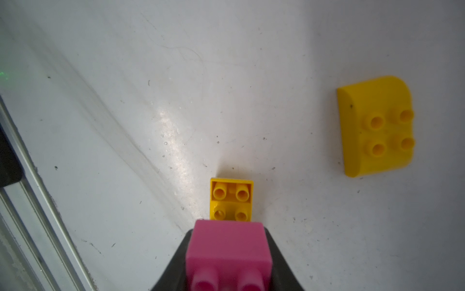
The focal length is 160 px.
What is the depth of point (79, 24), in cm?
12.2
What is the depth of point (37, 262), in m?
0.174
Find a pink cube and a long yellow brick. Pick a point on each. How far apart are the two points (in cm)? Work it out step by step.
Pink cube: at (227, 242), depth ≈ 6.7 cm
Long yellow brick: at (231, 199), depth ≈ 12.2 cm
Gap in the image plane ≈ 0.4 cm
Depth gap = 12.2 - 6.7 = 5.5 cm
Distance = √(gap in the image plane² + depth gap²) = √(0.4² + 5.5²) = 5.5 cm
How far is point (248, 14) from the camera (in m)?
0.111
